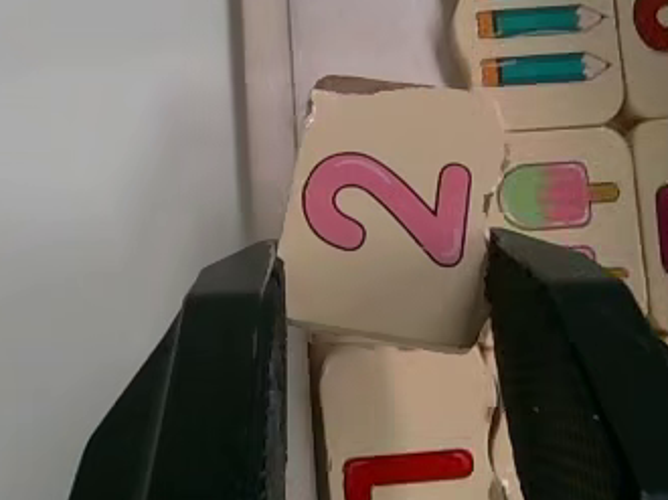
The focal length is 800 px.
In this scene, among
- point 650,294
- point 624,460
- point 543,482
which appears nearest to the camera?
point 624,460

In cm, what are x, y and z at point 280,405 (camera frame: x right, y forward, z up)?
(-0.5, 8.2, -1.6)

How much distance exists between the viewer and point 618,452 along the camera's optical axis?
0.209 ft

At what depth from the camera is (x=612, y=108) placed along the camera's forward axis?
0.447ft

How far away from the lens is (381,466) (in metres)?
0.133

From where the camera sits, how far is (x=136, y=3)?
14.0 cm

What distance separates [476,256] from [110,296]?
0.069m

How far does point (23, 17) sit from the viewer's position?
0.457ft

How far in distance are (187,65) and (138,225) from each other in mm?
30

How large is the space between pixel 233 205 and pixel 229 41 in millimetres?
29

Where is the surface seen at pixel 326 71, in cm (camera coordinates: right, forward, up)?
(-0.1, 13.7, 3.1)

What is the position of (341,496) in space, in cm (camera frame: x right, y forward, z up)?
(0.1, 13.4, -4.0)

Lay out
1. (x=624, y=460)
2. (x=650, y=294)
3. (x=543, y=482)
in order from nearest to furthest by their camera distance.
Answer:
(x=624, y=460) < (x=543, y=482) < (x=650, y=294)

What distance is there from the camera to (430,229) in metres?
0.099

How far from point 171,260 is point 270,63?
1.51 inches

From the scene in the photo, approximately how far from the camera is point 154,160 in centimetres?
13.9

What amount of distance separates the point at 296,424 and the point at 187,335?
0.208 ft

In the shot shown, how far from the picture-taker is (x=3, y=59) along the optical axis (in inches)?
5.47

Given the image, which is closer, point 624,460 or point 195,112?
point 624,460

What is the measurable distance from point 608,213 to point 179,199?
73 millimetres

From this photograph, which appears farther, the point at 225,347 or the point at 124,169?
the point at 124,169

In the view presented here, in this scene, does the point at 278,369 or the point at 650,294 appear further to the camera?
the point at 650,294

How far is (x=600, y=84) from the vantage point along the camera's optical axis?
0.136 m
